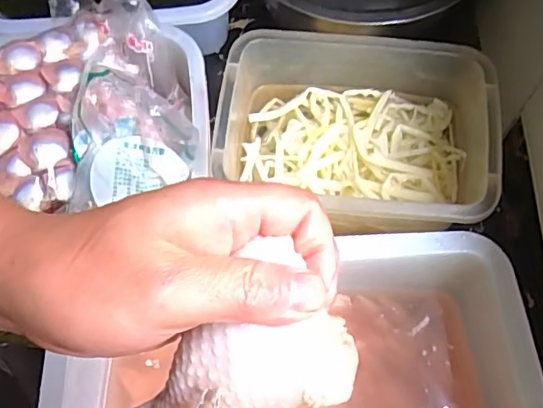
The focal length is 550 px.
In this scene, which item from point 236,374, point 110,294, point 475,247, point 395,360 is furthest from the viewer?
point 395,360

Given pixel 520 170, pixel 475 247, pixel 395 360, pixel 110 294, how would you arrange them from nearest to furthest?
1. pixel 110 294
2. pixel 475 247
3. pixel 395 360
4. pixel 520 170

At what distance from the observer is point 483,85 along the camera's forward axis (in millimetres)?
485

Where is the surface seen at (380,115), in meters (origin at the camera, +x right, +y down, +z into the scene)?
(0.112, -0.091, 0.561)

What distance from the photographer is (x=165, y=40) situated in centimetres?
58.4

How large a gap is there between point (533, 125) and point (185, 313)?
0.459m

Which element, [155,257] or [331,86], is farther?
[331,86]

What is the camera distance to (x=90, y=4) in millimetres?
582

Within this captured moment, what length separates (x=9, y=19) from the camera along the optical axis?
0.610 metres

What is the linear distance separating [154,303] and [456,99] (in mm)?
426

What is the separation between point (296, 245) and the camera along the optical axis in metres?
0.209

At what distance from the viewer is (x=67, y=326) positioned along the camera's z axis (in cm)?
17.8

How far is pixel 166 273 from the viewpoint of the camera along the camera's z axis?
0.596ft

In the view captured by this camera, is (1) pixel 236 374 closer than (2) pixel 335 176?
Yes

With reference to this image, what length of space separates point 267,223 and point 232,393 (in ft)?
0.219

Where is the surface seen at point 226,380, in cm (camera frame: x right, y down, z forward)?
(-1.7, 6.7, 20.6)

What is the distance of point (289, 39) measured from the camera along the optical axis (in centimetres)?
52.2

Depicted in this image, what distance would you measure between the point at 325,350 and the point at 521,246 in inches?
16.36

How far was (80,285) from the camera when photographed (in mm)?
179

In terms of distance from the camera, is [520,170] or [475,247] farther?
[520,170]

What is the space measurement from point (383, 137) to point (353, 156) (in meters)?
0.037

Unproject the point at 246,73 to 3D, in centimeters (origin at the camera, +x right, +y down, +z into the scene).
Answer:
(-2.5, -13.0, 54.9)

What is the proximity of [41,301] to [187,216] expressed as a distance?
5.6cm
